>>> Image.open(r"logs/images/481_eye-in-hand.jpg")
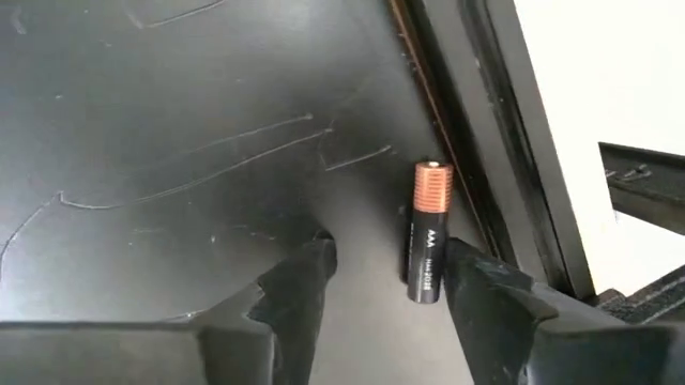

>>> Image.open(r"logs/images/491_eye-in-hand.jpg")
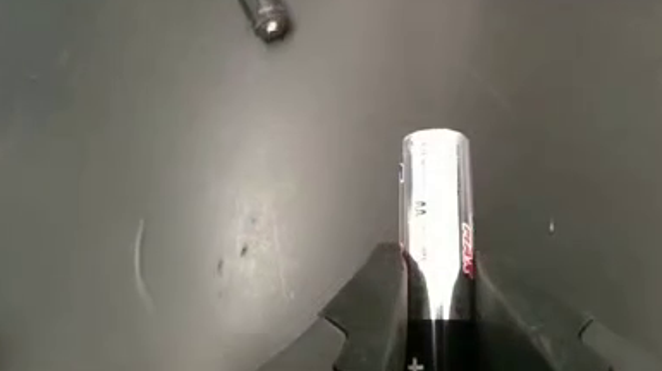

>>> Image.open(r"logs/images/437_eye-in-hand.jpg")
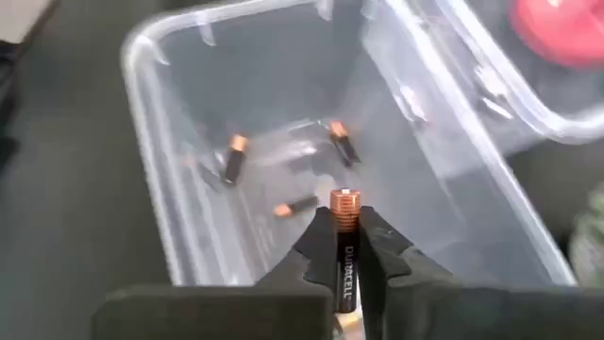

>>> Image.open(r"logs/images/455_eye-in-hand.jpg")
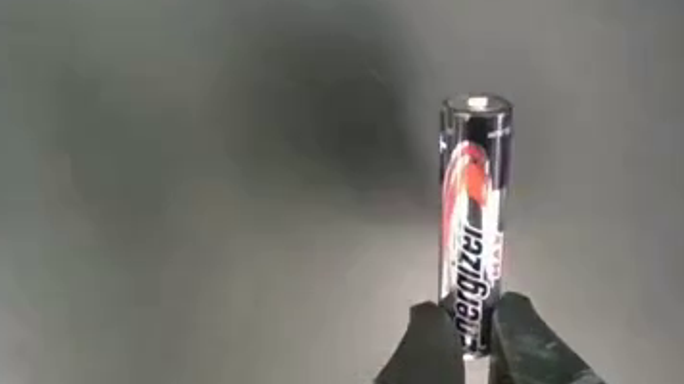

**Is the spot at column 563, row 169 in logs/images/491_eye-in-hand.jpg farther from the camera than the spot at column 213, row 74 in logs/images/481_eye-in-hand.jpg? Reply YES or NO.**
YES

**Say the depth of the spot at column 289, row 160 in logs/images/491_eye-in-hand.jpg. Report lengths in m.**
0.152

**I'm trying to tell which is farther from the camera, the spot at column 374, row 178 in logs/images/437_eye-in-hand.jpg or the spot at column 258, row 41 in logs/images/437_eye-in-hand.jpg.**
spot at column 374, row 178 in logs/images/437_eye-in-hand.jpg

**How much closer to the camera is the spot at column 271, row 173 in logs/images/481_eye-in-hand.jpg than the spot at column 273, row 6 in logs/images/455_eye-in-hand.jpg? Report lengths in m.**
0.023

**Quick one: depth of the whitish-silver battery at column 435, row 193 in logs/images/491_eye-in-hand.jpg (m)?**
0.090

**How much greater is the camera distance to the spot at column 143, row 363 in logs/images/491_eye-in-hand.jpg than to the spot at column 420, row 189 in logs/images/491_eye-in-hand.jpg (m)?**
0.057

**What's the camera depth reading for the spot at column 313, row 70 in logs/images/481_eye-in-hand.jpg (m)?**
0.085

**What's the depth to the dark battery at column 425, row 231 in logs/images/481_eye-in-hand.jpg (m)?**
0.099

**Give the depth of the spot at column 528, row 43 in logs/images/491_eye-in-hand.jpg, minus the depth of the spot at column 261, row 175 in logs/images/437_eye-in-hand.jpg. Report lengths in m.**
-0.168

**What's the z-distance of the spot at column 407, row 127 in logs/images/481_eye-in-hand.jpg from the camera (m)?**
0.091

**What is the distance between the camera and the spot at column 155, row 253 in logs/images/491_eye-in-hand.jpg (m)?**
0.153

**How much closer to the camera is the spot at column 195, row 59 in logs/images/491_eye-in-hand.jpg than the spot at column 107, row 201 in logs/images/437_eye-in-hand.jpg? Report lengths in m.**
0.135

